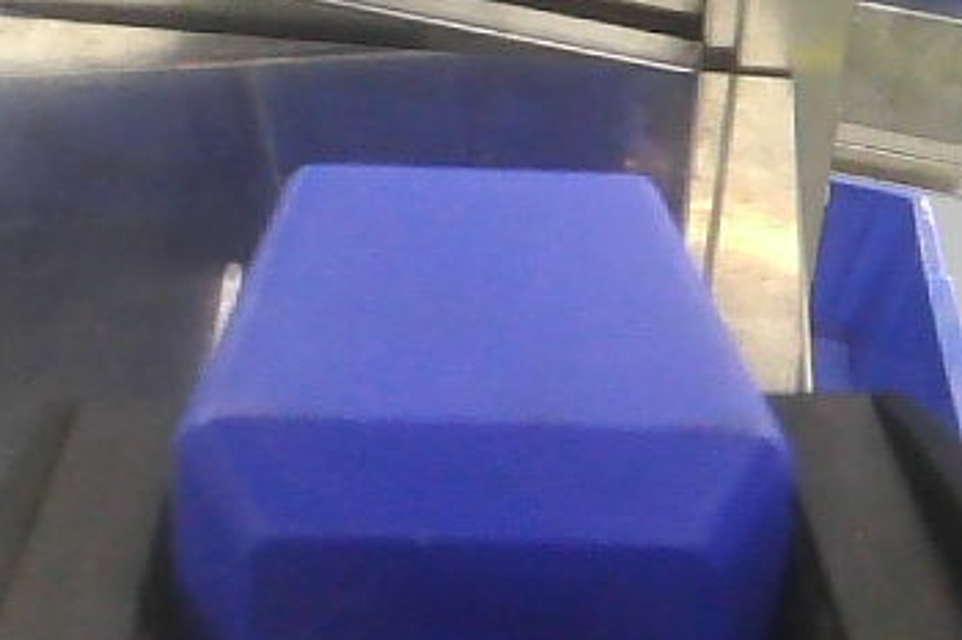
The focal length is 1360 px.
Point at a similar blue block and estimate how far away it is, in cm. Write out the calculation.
Location: (485, 473)
Edges: (177, 495), (790, 495)
Apparent size = 790 − 177 = 613 px
Real size ≈ 4.3 cm
Depth = focal length × real size / apparent size = 1360 × 4.3 / 613 = 9.5 cm
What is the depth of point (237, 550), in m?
0.090
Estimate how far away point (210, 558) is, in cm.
9.2
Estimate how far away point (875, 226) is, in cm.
117.7
